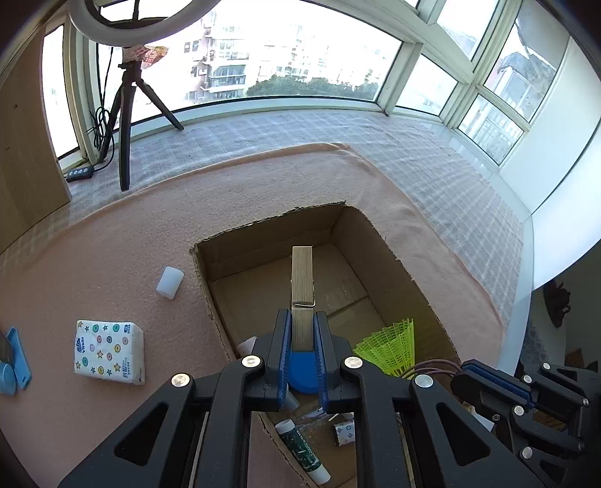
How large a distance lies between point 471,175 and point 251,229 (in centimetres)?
82.4

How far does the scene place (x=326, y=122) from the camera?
1.649ft

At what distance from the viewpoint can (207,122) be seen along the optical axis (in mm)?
392

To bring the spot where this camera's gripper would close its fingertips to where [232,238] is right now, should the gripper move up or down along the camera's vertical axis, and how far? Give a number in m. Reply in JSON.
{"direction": "up", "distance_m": 0.050}

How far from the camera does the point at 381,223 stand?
0.327 m

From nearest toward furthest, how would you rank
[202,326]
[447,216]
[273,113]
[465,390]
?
[465,390] → [202,326] → [447,216] → [273,113]

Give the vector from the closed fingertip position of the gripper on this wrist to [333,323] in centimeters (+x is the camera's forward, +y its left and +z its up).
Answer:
(9.2, -3.2, -3.2)

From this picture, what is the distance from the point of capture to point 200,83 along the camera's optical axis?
351 millimetres

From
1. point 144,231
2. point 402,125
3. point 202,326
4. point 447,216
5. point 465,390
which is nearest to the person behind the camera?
point 465,390

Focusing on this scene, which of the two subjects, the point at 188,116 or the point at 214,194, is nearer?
the point at 214,194

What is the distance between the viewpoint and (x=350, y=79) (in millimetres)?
553

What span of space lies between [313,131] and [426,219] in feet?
0.986

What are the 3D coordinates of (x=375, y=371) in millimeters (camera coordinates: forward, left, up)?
(71, -26, -40)

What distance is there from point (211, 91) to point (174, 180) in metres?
0.271

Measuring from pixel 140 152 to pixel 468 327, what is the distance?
23.92 inches

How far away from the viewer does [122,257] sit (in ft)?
0.673

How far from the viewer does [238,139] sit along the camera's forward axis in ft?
1.233

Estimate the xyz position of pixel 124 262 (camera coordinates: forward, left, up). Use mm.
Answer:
(203, 199, -8)

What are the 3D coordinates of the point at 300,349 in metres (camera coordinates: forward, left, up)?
(0.110, 0.001, -0.047)

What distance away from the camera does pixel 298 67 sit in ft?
1.454

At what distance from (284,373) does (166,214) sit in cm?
25.5

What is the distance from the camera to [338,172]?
1.230ft

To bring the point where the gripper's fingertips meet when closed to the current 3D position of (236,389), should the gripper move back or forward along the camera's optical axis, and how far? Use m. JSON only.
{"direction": "back", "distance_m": 0.068}

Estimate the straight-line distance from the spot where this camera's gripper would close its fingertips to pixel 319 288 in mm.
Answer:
109

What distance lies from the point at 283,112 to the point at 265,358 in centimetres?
55.7

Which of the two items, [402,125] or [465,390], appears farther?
[402,125]

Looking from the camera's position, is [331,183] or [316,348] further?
[331,183]
